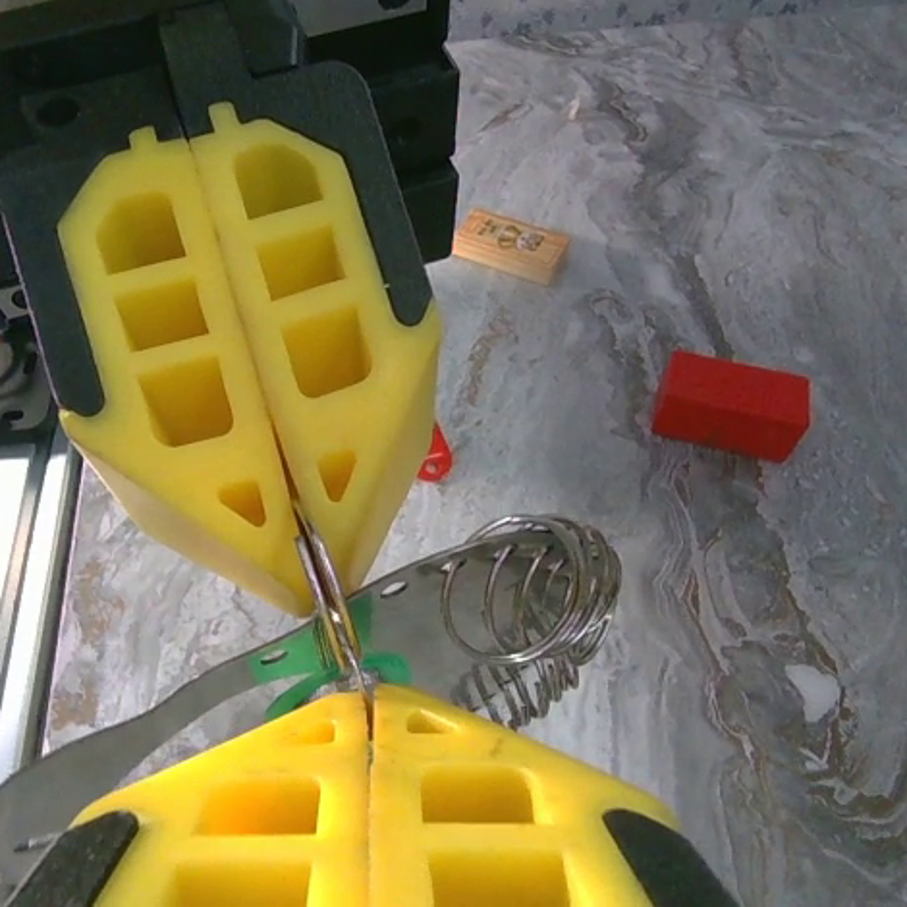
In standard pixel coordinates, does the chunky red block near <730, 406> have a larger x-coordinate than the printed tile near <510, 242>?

Yes.

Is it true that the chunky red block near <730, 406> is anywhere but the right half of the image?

No.

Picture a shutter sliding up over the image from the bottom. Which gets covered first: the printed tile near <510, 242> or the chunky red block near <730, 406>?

The chunky red block.

